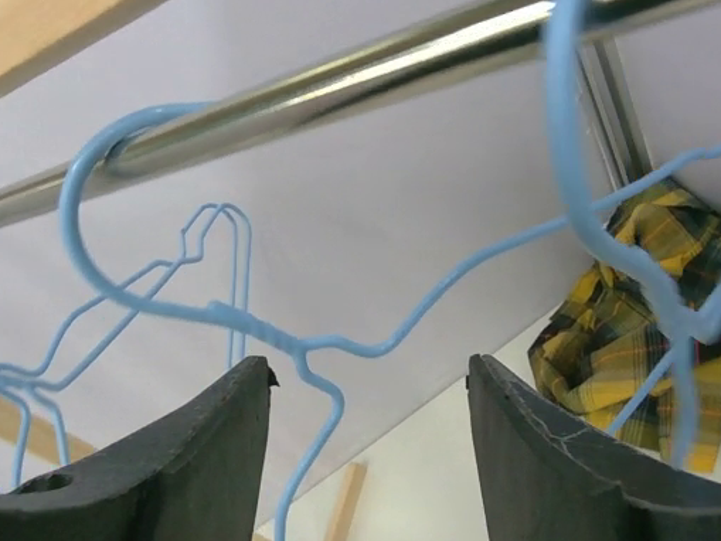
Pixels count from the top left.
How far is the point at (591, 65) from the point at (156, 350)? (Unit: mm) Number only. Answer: 488
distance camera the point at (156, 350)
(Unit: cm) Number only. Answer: 60.0
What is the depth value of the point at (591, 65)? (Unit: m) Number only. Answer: 0.556
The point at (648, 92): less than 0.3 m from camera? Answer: no
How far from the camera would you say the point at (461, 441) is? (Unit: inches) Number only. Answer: 27.3
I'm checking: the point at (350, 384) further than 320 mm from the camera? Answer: yes
